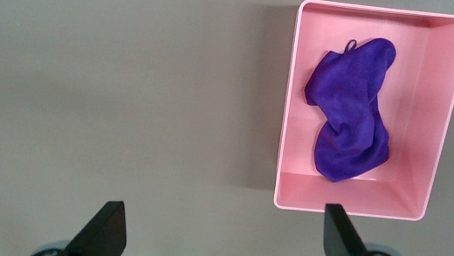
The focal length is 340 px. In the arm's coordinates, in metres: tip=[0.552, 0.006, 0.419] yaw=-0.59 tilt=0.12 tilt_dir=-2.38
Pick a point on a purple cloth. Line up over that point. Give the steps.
Purple cloth: pixel (345, 84)
Going straight down, the gripper lands at: (248, 65)
Error right in the image ≈ 0.158 m
Error up in the image ≈ -0.026 m
Image right, in the arm's axes = (cos(yaw), sin(yaw)) = (cos(-0.59), sin(-0.59)) = (0.831, -0.556)
Image up, in the arm's axes = (-sin(yaw), cos(yaw)) = (0.556, 0.831)
Move = error right × image right + error up × image up = 0.158 × (0.831, -0.556) + (-0.026) × (0.556, 0.831) = (0.117, -0.109) m
Goal = tip + move = (0.552, 0.006) + (0.117, -0.109) = (0.669, -0.103) m
Length of the move = √(0.117² + (-0.109)²) = 0.160 m
Lined up already (within 0.02 m)? 0.160 ≥ 0.02, so no
